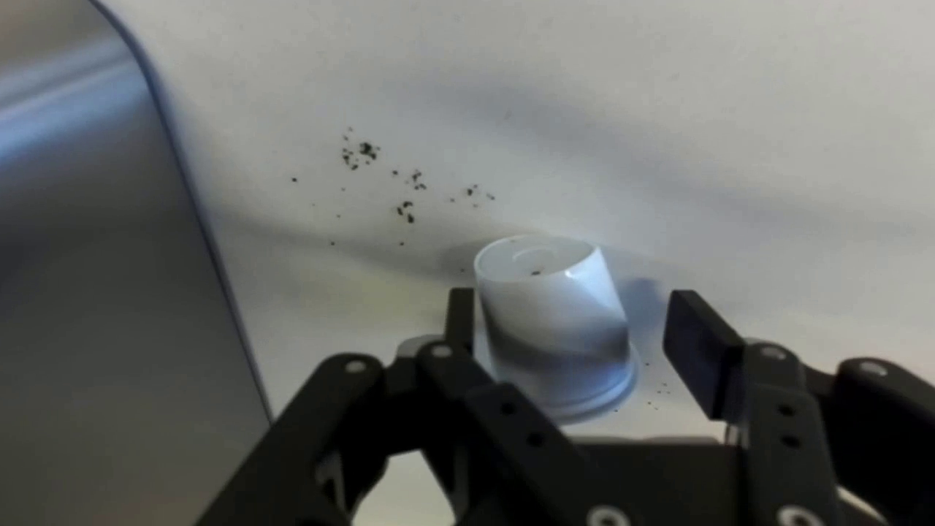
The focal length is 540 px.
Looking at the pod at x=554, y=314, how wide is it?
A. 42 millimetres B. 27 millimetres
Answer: A
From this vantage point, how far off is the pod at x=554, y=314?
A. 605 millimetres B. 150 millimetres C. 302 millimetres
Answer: B
